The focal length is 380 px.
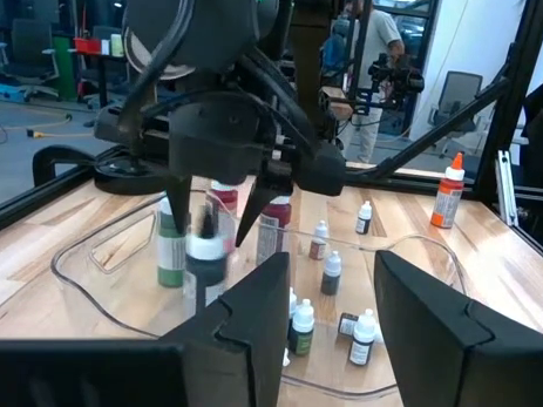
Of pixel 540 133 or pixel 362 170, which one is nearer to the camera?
pixel 362 170

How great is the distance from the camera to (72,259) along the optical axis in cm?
43.8

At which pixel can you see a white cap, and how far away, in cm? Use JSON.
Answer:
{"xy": [204, 253], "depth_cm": 26.6}

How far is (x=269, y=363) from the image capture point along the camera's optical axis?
0.244ft

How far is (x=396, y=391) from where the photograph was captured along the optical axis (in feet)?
0.969

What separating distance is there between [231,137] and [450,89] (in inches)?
186.85

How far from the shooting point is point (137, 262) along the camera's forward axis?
0.443 metres

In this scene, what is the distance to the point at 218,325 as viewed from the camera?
0.066m

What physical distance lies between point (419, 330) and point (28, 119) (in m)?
4.832

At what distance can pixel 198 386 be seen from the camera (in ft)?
0.126

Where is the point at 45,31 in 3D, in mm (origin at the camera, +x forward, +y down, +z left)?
(4167, -1818, 2374)

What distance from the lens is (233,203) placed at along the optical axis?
45.7cm

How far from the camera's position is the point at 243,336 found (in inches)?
2.43

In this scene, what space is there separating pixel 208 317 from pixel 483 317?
49 millimetres

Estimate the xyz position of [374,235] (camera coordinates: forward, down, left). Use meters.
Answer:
(0.562, 0.048, -0.156)

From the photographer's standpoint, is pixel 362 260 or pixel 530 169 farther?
pixel 530 169

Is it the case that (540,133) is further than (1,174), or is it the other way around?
(1,174)

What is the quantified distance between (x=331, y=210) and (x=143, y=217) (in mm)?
293
